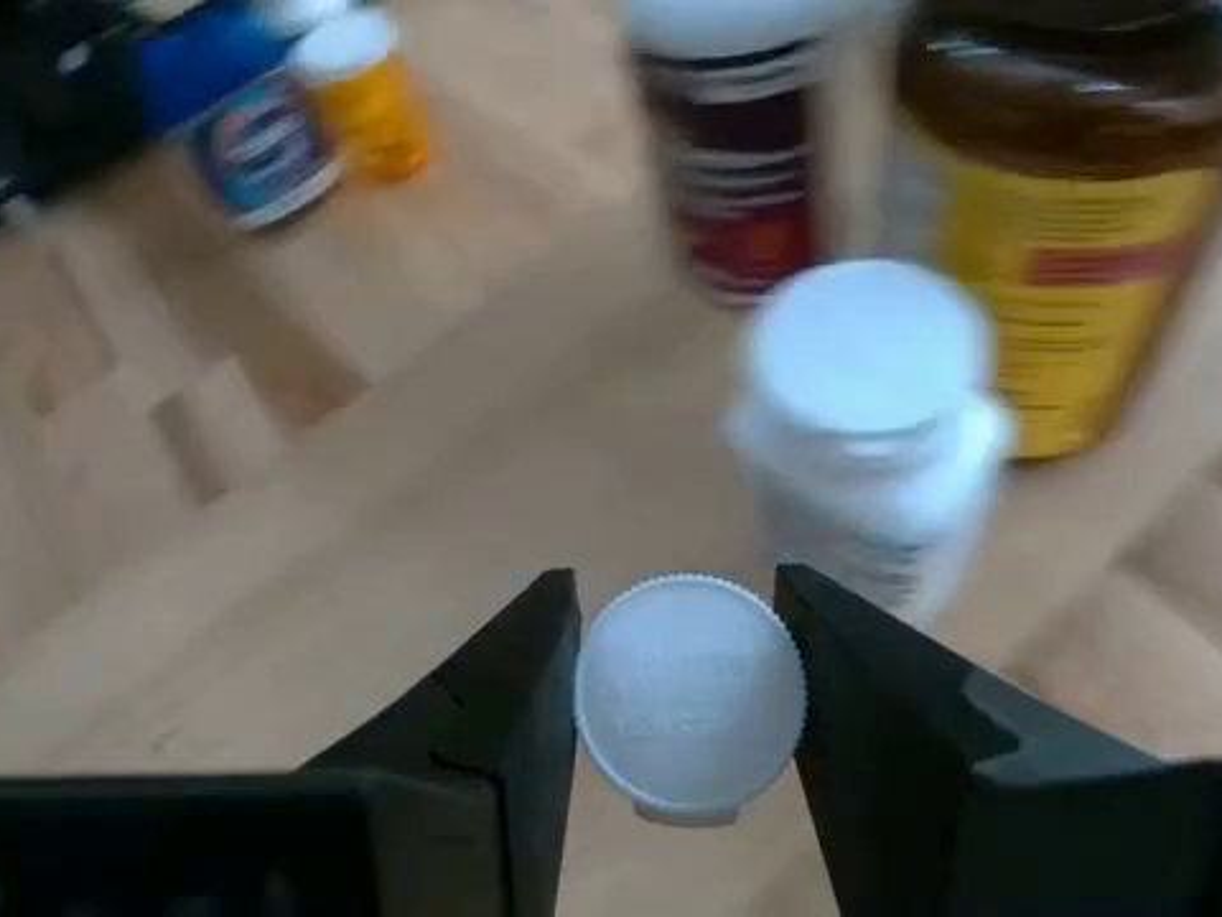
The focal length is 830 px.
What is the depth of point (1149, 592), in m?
0.23
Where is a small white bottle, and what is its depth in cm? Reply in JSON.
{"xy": [866, 419], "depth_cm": 13.7}
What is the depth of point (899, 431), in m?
0.14
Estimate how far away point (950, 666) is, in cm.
7.4
